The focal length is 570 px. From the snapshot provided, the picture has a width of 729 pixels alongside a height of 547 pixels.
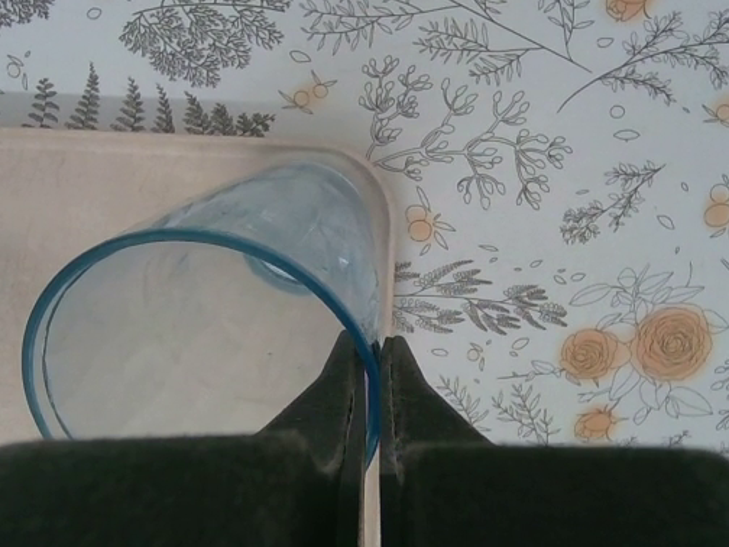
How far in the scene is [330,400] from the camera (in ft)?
0.32

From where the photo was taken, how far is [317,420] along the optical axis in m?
0.09

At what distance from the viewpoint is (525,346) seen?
27.7cm

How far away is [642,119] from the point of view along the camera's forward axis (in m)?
0.25

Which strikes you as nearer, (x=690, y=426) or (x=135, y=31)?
(x=135, y=31)

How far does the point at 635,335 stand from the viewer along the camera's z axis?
0.897 feet

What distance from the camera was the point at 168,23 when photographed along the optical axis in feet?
0.82

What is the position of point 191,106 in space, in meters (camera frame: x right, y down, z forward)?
(-0.077, -0.075, 0.257)

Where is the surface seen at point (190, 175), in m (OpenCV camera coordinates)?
(-0.078, -0.044, 0.258)

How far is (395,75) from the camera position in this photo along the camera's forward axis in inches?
9.85

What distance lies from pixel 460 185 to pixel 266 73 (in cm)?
10.0

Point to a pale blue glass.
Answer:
(214, 290)

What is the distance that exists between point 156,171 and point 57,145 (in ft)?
0.15

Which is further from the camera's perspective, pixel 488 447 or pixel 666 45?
pixel 666 45

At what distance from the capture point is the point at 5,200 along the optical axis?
0.27 metres

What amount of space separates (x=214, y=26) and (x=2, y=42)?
95mm

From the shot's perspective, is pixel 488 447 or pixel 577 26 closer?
pixel 488 447

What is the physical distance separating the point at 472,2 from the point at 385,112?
59 mm
